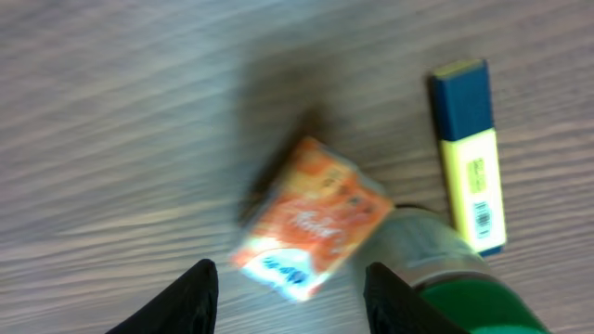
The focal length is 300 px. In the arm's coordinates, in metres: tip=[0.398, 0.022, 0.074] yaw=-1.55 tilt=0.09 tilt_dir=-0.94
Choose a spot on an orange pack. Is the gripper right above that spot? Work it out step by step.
Orange pack: pixel (327, 205)
Going straight down, the gripper lands at: (286, 199)
Error right in the picture ≈ 0.019 m
Error up in the picture ≈ -0.003 m
Picture right, in the arm's axes = (cos(yaw), sin(yaw)) = (cos(-1.55), sin(-1.55)) = (0.021, -1.000)
Picture up, in the arm's axes = (-sin(yaw), cos(yaw)) = (1.000, 0.021)
Move = error right * picture right + error up * picture up = 0.019 * (0.021, -1.000) + (-0.003) * (1.000, 0.021) = (-0.003, -0.019) m
New position = tip + move = (0.398, 0.022) + (-0.003, -0.019) = (0.395, 0.003) m
Length of the move = sqrt((-0.003)^2 + (-0.019)^2) = 0.019 m
Lined up (within 0.02 m)? 0.019 < 0.02, so yes
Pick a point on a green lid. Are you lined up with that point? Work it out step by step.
Green lid: pixel (475, 301)
Going straight down, the gripper lands at: (286, 199)
Error right in the picture ≈ 0.072 m
Error up in the picture ≈ -0.024 m
Picture right, in the arm's axes = (cos(yaw), sin(yaw)) = (cos(-1.55), sin(-1.55)) = (0.021, -1.000)
Picture up, in the arm's axes = (-sin(yaw), cos(yaw)) = (1.000, 0.021)
Move = error right * picture right + error up * picture up = 0.072 * (0.021, -1.000) + (-0.024) * (1.000, 0.021) = (-0.022, -0.073) m
New position = tip + move = (0.398, 0.022) + (-0.022, -0.073) = (0.376, -0.051) m
Length of the move = sqrt((-0.022)^2 + (-0.073)^2) = 0.076 m
Lined up (within 0.02 m)? 0.076 >= 0.02, so no
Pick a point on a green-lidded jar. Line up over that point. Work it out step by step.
Green-lidded jar: pixel (415, 244)
Going straight down, the gripper lands at: (286, 199)
Error right in the picture ≈ 0.064 m
Error up in the picture ≈ -0.024 m
Picture right, in the arm's axes = (cos(yaw), sin(yaw)) = (cos(-1.55), sin(-1.55)) = (0.021, -1.000)
Picture up, in the arm's axes = (-sin(yaw), cos(yaw)) = (1.000, 0.021)
Move = error right * picture right + error up * picture up = 0.064 * (0.021, -1.000) + (-0.024) * (1.000, 0.021) = (-0.023, -0.065) m
New position = tip + move = (0.398, 0.022) + (-0.023, -0.065) = (0.375, -0.043) m
Length of the move = sqrt((-0.023)^2 + (-0.065)^2) = 0.069 m
Lined up before moving (within 0.02 m)? 0.069 >= 0.02, so no
